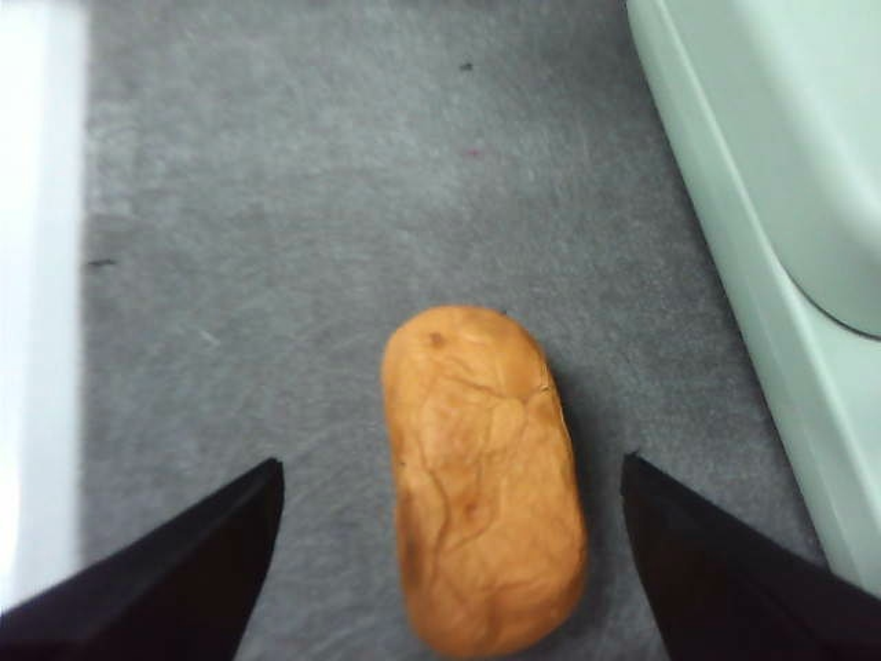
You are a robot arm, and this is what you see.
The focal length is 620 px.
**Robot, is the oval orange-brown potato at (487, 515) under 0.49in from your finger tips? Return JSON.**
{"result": false}

